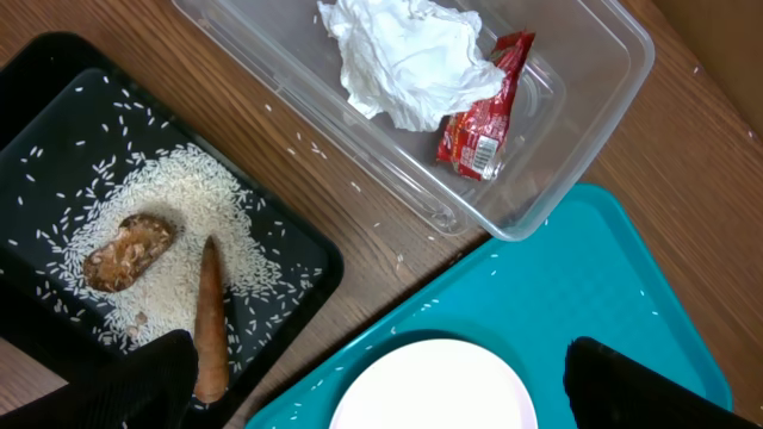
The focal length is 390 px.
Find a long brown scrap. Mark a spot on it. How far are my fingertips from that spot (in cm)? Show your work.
Where the fingertips would meet: at (379, 352), depth ≈ 9.5 cm
Long brown scrap: at (210, 316), depth ≈ 29.4 cm
Forward = object depth - fingertip depth = 29.4 - 9.5 = 19.9 cm
Right of the fingertips ≈ -13.1 cm
Down from the fingertips ≈ 4.3 cm
Total distance = √(forward² + right² + down²) = √(19.9² + (-13.1)² + 4.3²) = 24.2 cm
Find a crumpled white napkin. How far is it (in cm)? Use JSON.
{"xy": [405, 60], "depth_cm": 30.0}
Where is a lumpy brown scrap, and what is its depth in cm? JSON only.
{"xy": [129, 249], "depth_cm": 27.9}
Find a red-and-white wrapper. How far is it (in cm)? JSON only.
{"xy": [484, 113], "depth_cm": 33.1}
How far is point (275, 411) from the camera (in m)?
0.313
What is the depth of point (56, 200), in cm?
29.2
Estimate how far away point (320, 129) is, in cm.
33.2
